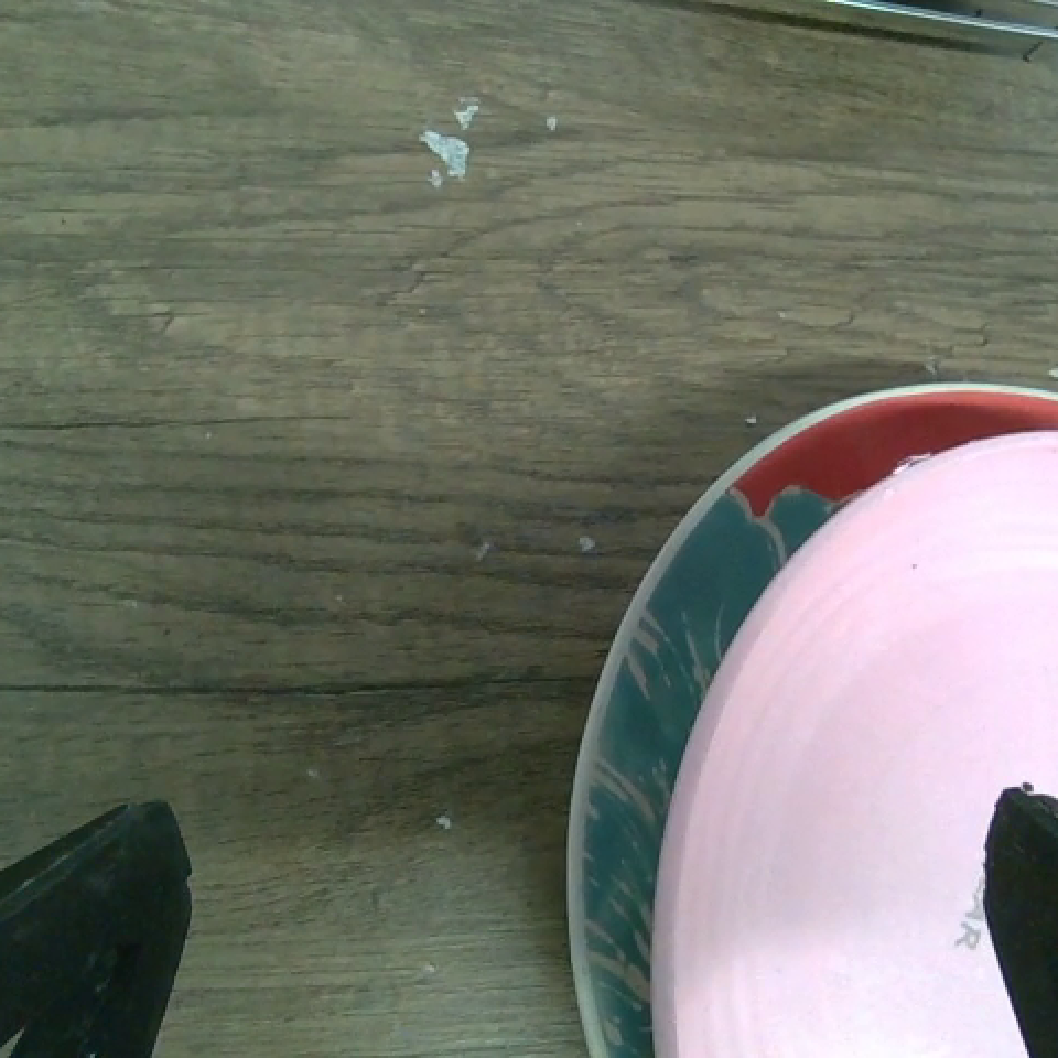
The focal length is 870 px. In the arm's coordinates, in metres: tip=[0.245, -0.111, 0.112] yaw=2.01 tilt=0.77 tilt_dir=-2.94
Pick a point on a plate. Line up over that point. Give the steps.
Plate: at (1039, 607)
Going straight down, the gripper lands at: (481, 834)
Offset right in the picture ≈ 0.113 m
Offset up in the picture ≈ 0.044 m
Picture right, in the arm's axes = (cos(yaw), sin(yaw)) = (cos(2.01), sin(2.01)) = (-0.425, 0.905)
Picture up, in the arm's axes = (-sin(yaw), cos(yaw)) = (-0.905, -0.425)
Move = offset right × picture right + offset up × picture up = 0.113 × (-0.425, 0.905) + 0.044 × (-0.905, -0.425) = (-0.088, 0.084) m
New position = tip + move = (0.245, -0.111) + (-0.088, 0.084) = (0.157, -0.027) m
Distance to move = √((-0.088)² + 0.084²) = 0.122 m
Lined up before the move (within 0.02 m)? 0.122 ≥ 0.02, so no
